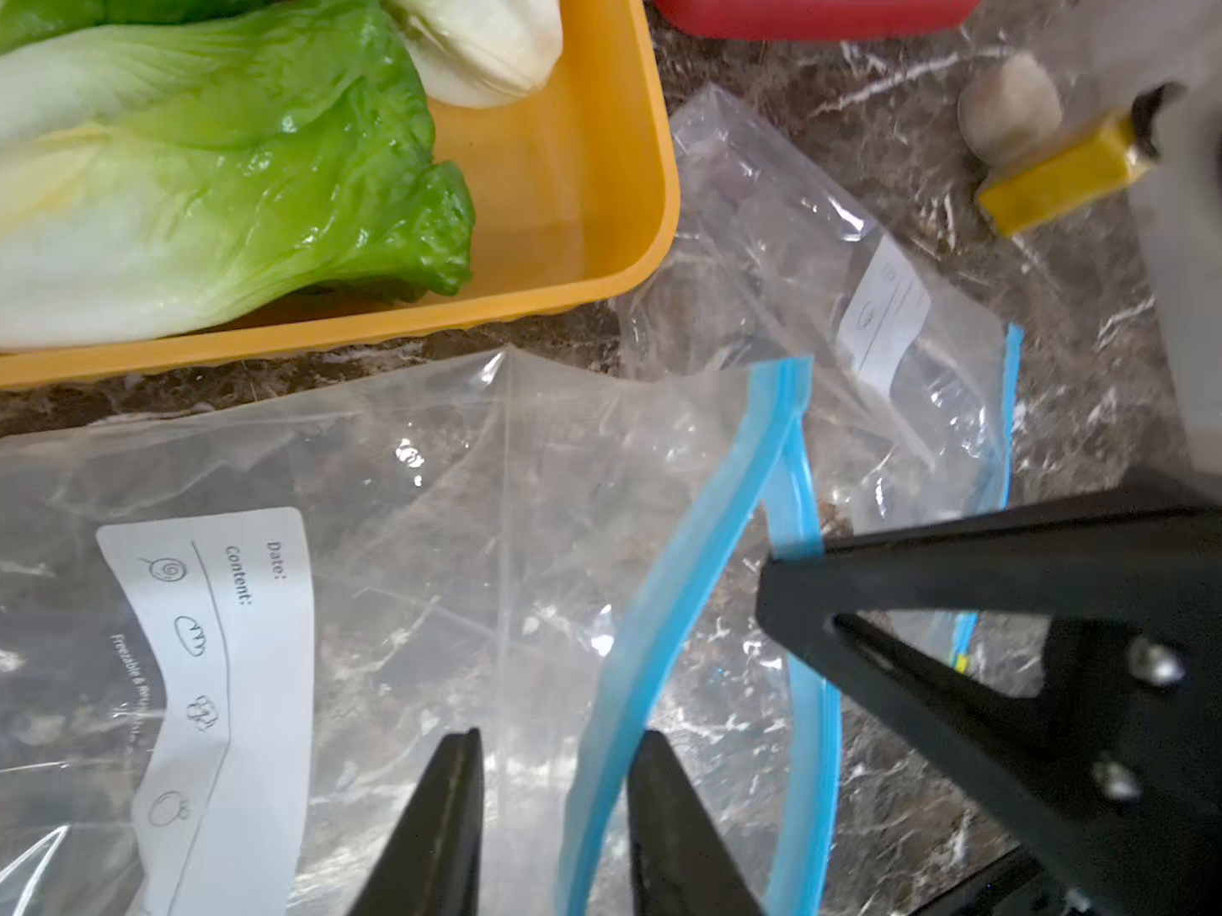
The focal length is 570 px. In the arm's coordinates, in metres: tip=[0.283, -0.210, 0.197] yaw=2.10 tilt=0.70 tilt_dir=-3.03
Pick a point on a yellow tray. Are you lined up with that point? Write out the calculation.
Yellow tray: pixel (566, 162)
Spot straight below the gripper: (425, 621)
Offset right in the image: about 0.068 m
Offset up in the image: about 0.229 m
Image right, in the arm's axes = (cos(yaw), sin(yaw)) = (cos(2.10), sin(2.10)) = (-0.505, 0.863)
Image up, in the arm's axes = (-sin(yaw), cos(yaw)) = (-0.863, -0.505)
Move = offset right * image right + offset up * image up = 0.068 * (-0.505, 0.863) + 0.229 * (-0.863, -0.505) = (-0.232, -0.057) m
New position = tip + move = (0.283, -0.210) + (-0.232, -0.057) = (0.051, -0.267) m
Length of the move = sqrt((-0.232)^2 + (-0.057)^2) = 0.239 m
Lined up (within 0.02 m)? 0.239 >= 0.02, so no
